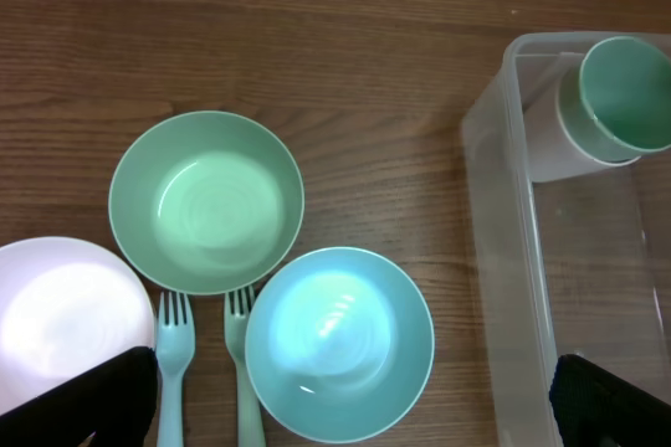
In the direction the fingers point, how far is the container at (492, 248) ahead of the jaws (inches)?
7.3 in
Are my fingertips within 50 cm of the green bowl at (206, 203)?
yes
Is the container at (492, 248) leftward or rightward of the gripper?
right
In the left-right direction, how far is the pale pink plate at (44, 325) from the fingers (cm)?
20.7 cm left
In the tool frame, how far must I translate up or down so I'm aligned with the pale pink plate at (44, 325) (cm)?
10.5 cm down
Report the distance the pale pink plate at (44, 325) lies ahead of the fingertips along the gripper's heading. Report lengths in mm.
137 mm
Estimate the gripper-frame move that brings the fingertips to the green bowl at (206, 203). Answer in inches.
4.3 in left; 1.7 in down; 8.0 in forward
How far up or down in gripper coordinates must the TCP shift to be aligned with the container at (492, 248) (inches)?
2.9 in down
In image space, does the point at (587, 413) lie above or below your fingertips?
below
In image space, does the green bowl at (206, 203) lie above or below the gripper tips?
above
